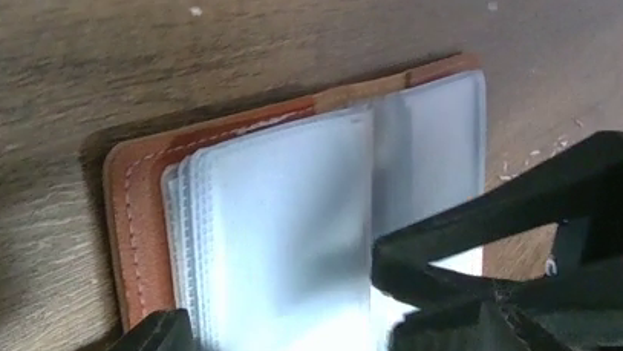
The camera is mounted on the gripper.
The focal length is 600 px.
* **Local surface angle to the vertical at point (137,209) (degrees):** 76
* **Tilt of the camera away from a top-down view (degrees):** 52
